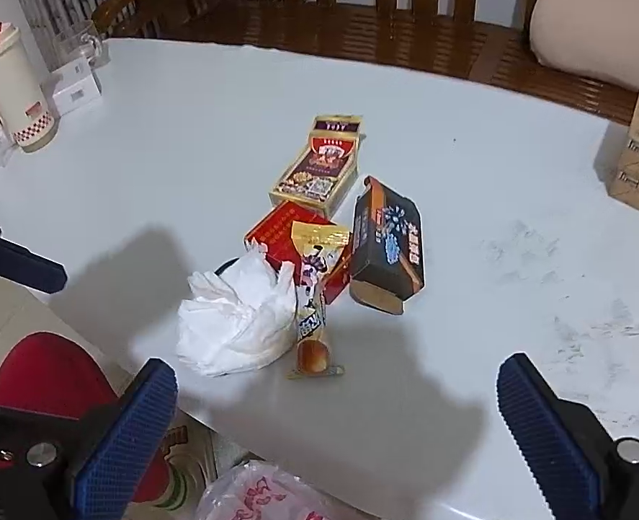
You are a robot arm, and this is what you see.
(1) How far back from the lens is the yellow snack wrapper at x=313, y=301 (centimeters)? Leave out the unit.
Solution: 28.9
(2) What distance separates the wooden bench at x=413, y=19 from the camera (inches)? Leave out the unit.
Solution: 45.8
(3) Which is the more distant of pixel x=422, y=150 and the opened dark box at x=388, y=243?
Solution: pixel x=422, y=150
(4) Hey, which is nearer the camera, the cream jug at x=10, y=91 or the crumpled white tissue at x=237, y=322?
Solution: crumpled white tissue
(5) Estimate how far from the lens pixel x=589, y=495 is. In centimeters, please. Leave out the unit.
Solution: 6.2
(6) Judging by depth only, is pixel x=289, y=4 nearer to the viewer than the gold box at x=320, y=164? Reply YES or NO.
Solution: NO
